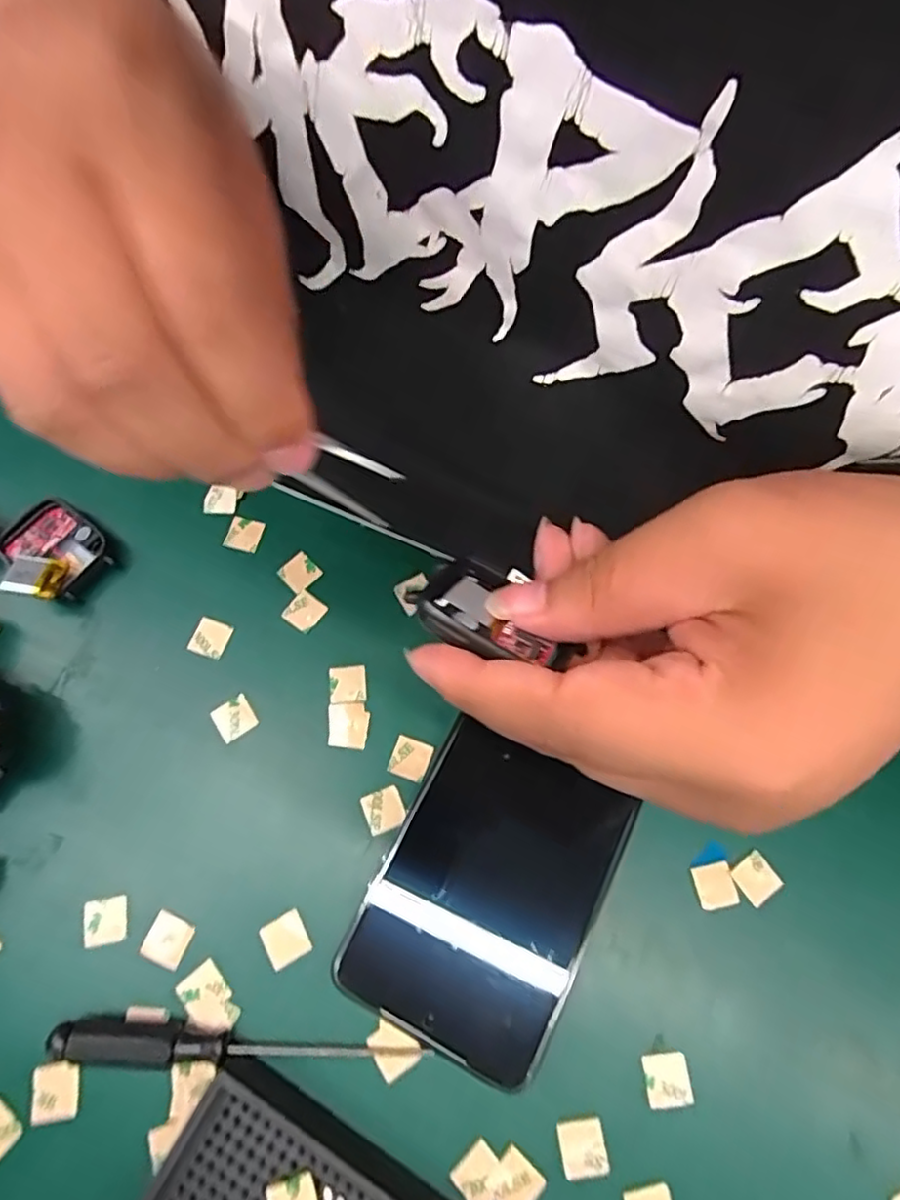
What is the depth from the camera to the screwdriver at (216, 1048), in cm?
22.0
